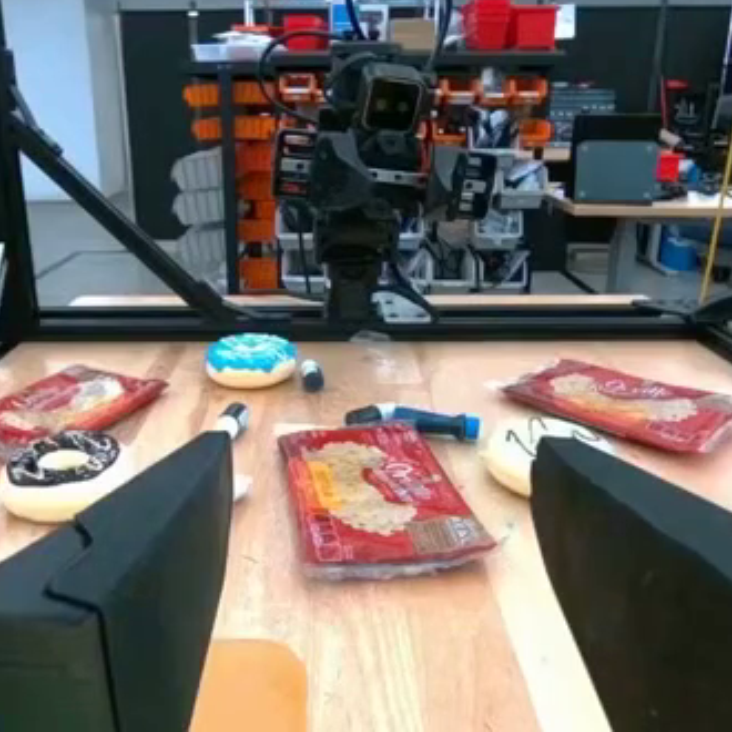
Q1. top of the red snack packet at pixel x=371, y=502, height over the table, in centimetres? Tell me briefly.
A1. Its top is 1.8 cm up.

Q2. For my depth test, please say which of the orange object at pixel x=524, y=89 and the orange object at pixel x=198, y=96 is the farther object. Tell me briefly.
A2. Looks like the orange object at pixel x=198, y=96.

